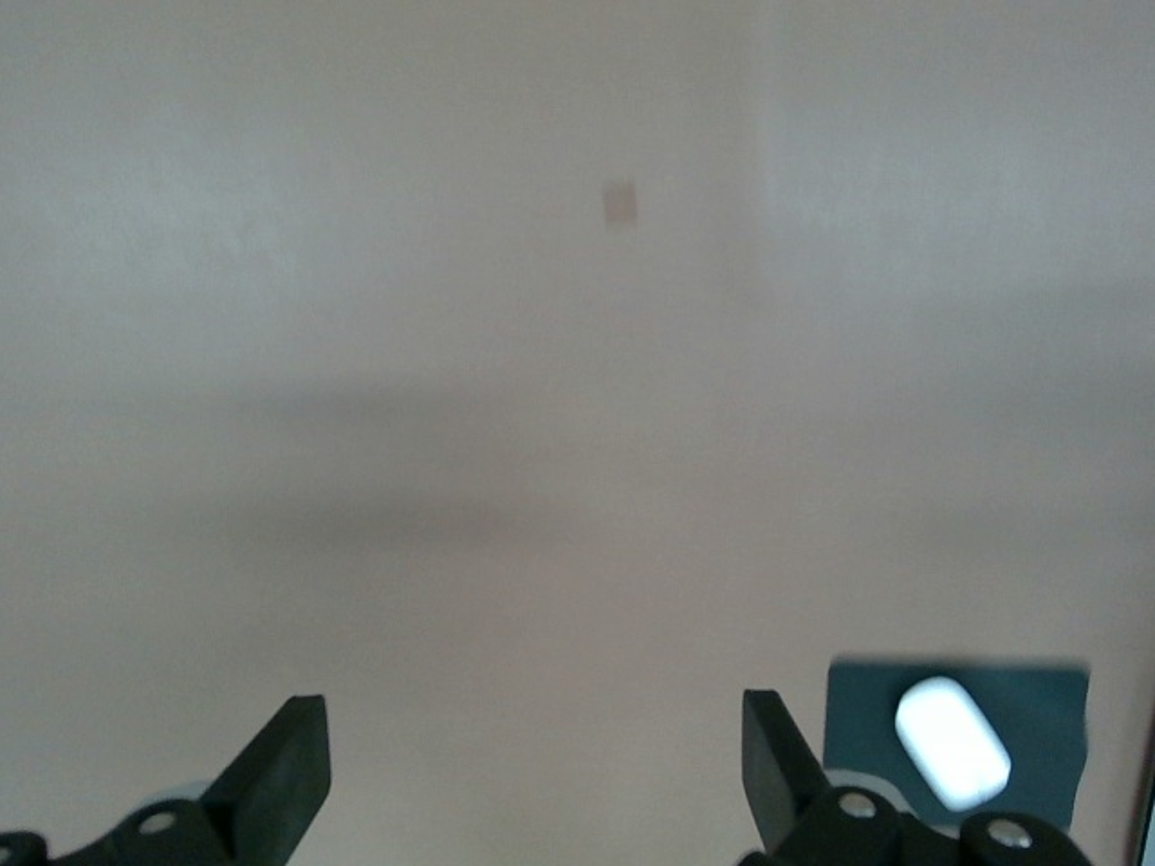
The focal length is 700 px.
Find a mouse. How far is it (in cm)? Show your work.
Pixel: (951, 740)
Edges: (917, 766), (985, 718)
Span in pixels = sqrt((985 - 917)^2 + (766 - 718)^2) = 83 px
Real span ≈ 6.5 cm
Distance from the camera = focal length * real span / span in pixels = 700 * 6.5 / 83 = 54.8 cm
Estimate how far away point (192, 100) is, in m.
0.512
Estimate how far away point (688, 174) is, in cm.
49.8
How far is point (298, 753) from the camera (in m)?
0.135
